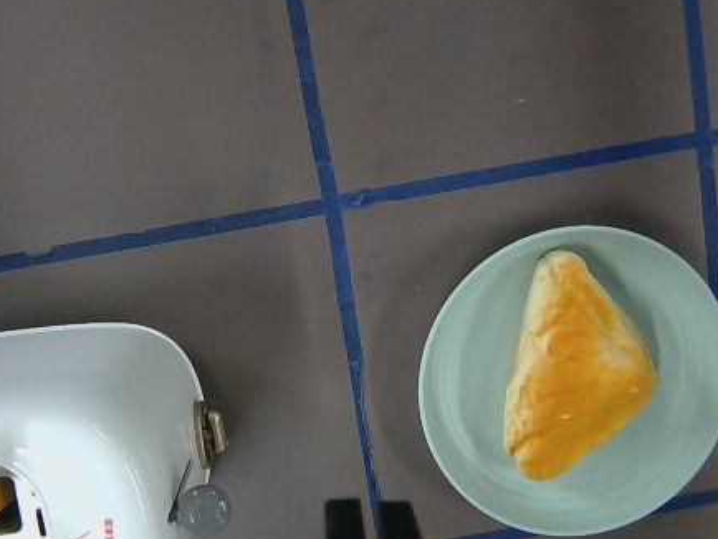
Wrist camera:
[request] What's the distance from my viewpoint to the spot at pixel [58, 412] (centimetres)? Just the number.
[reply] 32.5
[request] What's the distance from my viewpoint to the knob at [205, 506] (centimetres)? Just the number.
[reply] 35.0
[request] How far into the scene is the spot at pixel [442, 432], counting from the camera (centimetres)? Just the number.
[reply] 49.3
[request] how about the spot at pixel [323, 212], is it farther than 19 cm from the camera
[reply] yes
